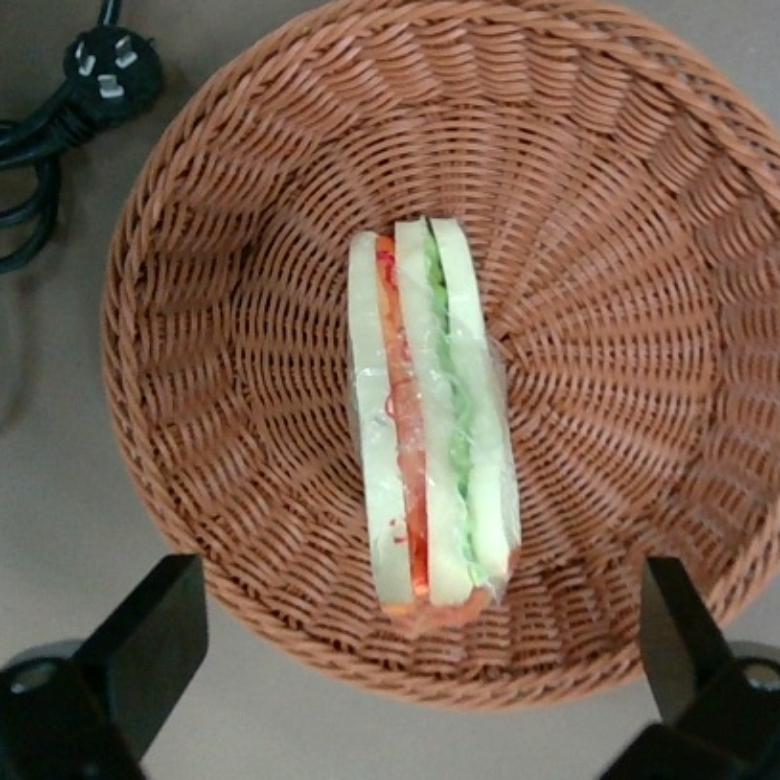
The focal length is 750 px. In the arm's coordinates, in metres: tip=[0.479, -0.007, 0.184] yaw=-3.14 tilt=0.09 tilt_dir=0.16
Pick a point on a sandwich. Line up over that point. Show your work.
Sandwich: pixel (430, 418)
Where the gripper would land: (469, 438)
Gap right in the picture ≈ -0.013 m
Gap up in the picture ≈ 0.005 m
Picture right, in the arm's axes = (cos(yaw), sin(yaw)) = (cos(-3.14), sin(-3.14)) = (-1.000, -0.002)
Picture up, in the arm's axes = (-sin(yaw), cos(yaw)) = (0.002, -1.000)
Move = gap right × picture right + gap up × picture up = -0.013 × (-1.000, -0.002) + 0.005 × (0.002, -1.000) = (0.013, -0.005) m
Goal = tip + move = (0.479, -0.007) + (0.013, -0.005) = (0.492, -0.012) m
Length of the move = √(0.013² + (-0.005)²) = 0.014 m
Lined up before the move (within 0.02 m)? 0.014 < 0.02, so yes
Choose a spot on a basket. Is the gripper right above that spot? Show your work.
Basket: pixel (671, 301)
Where the gripper would land: (469, 438)
Gap right in the picture ≈ 0.079 m
Gap up in the picture ≈ 0.035 m
Picture right, in the arm's axes = (cos(yaw), sin(yaw)) = (cos(-3.14), sin(-3.14)) = (-1.000, -0.002)
Picture up, in the arm's axes = (-sin(yaw), cos(yaw)) = (0.002, -1.000)
Move = gap right × picture right + gap up × picture up = 0.079 × (-1.000, -0.002) + 0.035 × (0.002, -1.000) = (-0.079, -0.035) m
Goal = tip + move = (0.479, -0.007) + (-0.079, -0.035) = (0.400, -0.042) m
Length of the move = √((-0.079)² + (-0.035)²) = 0.086 m
Lined up (within 0.02 m)? 0.086 ≥ 0.02, so no
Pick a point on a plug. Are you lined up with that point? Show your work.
Plug: pixel (112, 73)
Where the gripper would land: (469, 438)
Gap right in the picture ≈ -0.154 m
Gap up in the picture ≈ 0.131 m
Picture right, in the arm's axes = (cos(yaw), sin(yaw)) = (cos(-3.14), sin(-3.14)) = (-1.000, -0.002)
Picture up, in the arm's axes = (-sin(yaw), cos(yaw)) = (0.002, -1.000)
Move = gap right × picture right + gap up × picture up = -0.154 × (-1.000, -0.002) + 0.131 × (0.002, -1.000) = (0.154, -0.131) m
Goal = tip + move = (0.479, -0.007) + (0.154, -0.131) = (0.633, -0.138) m
Length of the move = √(0.154² + (-0.131)²) = 0.202 m
Lined up (within 0.02 m)? 0.202 ≥ 0.02, so no
